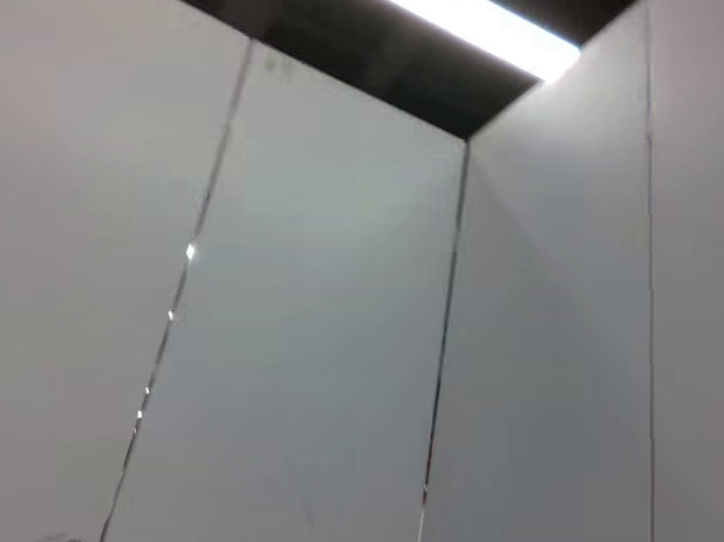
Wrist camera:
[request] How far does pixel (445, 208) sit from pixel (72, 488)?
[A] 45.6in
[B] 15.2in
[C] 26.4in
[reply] C
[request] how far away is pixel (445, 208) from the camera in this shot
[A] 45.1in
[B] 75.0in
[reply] A
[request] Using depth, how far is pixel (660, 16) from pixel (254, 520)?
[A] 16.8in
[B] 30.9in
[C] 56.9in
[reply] B
